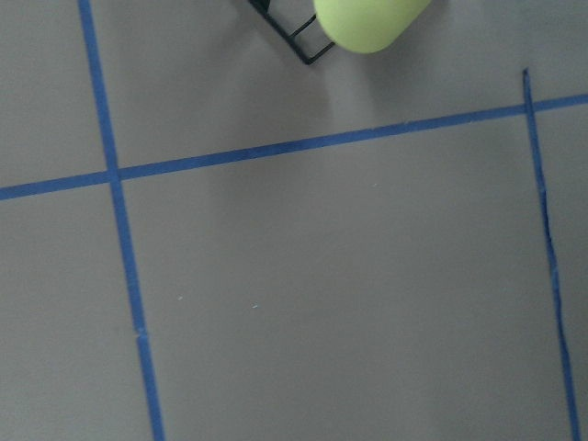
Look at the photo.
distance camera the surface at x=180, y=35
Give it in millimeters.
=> 377
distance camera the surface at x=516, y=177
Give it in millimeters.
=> 430
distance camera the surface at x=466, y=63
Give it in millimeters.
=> 420
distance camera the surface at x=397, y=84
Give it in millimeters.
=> 409
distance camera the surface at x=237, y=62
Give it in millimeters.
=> 385
